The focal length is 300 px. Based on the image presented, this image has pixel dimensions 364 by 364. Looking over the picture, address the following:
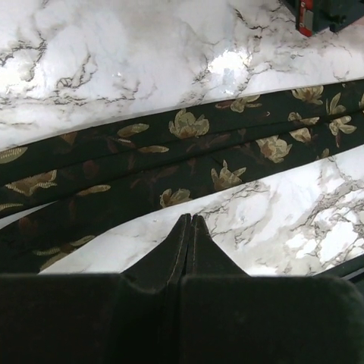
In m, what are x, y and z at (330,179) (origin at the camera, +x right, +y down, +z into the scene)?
(0.145, -0.002, 0.280)

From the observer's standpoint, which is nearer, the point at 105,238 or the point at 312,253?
the point at 105,238

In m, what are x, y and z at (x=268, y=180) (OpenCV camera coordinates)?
(0.075, -0.001, 0.251)

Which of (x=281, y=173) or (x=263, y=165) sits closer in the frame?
(x=263, y=165)

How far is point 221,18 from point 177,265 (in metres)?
0.186

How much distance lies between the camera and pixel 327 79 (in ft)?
0.832

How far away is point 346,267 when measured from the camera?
0.319 metres

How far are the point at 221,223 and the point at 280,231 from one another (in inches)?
2.59

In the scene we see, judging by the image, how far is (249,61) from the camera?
0.221 m

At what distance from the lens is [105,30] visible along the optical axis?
0.181 metres

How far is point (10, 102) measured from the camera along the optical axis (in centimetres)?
17.1

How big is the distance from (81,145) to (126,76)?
5.2 cm

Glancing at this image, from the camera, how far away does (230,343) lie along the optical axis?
0.029 m

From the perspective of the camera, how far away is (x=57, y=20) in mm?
171

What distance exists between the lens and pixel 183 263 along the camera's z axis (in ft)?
0.286

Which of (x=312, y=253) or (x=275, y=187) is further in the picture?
(x=312, y=253)

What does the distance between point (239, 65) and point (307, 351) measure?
0.219 meters
